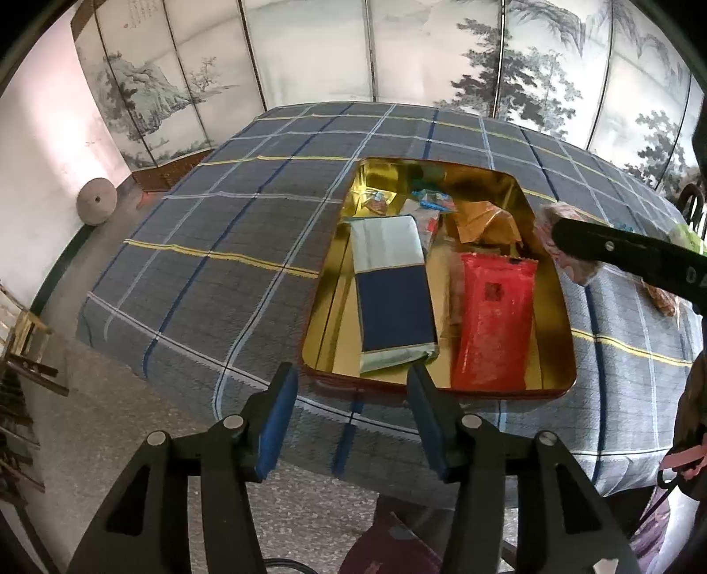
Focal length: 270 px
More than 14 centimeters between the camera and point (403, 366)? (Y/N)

Y

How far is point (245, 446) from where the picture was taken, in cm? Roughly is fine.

7 centimeters

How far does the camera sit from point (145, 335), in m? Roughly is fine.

0.22 meters

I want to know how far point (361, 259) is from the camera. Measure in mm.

206 millimeters

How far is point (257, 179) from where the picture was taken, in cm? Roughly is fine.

36 centimeters

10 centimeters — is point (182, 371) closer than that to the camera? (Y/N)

N

